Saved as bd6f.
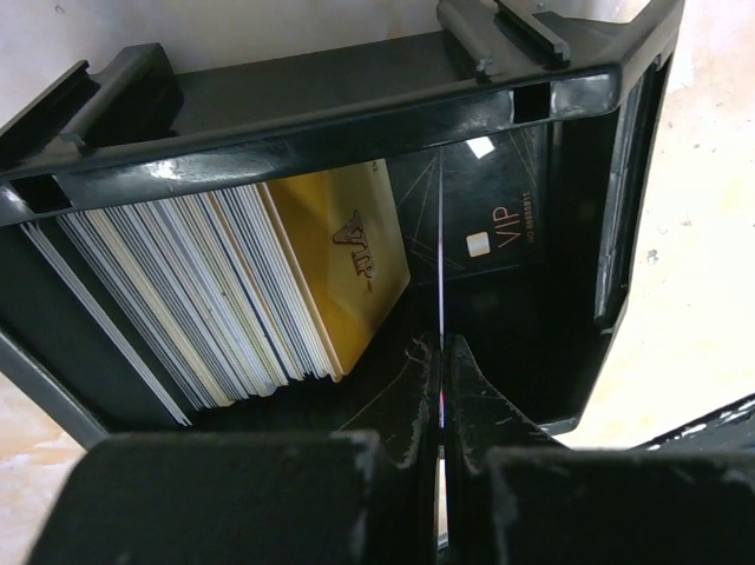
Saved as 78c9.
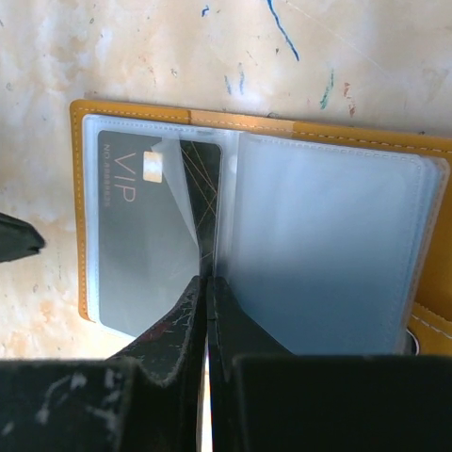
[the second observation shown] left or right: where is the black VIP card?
left

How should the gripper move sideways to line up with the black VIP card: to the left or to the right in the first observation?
right

